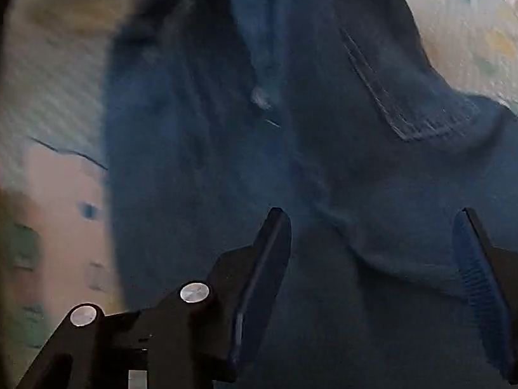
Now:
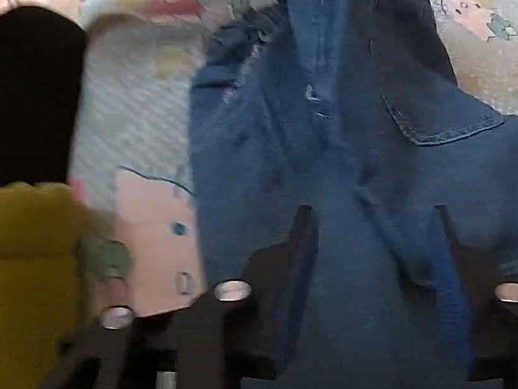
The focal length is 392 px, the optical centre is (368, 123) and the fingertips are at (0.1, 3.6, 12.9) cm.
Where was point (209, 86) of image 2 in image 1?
[130, 44]
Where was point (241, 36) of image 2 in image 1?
out of view
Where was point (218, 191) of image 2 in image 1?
[134, 167]
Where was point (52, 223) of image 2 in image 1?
out of view
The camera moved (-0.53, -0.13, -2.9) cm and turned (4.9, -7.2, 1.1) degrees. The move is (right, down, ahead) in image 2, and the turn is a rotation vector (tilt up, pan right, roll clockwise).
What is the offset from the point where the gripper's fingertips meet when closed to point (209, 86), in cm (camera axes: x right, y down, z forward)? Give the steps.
Match in image 1: (130, 44)
Lens distortion: too large to triangulate
Estimated depth ≈ 21.1 cm
Right of the camera ≈ -9.2 cm
Down from the camera ≈ -2.1 cm
From the fingertips = (right, down, depth) - fingertips = (-9.2, -2.1, 21.1) - (0.1, 3.6, 12.9) = (-9.3, -5.7, 8.2) cm
Between the fingers? no
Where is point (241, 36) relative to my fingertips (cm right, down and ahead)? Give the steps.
Match in image 1: out of view, so can't triangulate
Estimated depth ≈ 23.2 cm
Right of the camera ≈ -8.0 cm
Down from the camera ≈ -5.4 cm
From the fingertips = (right, down, depth) - fingertips = (-8.0, -5.4, 23.2) - (0.1, 3.6, 12.9) = (-8.1, -9.0, 10.3) cm
Between the fingers? no
